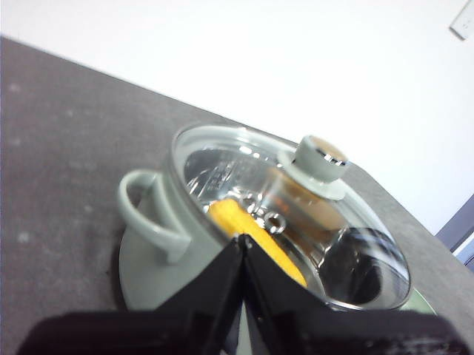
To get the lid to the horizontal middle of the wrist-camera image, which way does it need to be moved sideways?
left
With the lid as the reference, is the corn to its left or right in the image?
left
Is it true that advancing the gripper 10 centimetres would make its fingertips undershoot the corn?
yes
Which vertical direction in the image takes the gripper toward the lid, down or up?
down
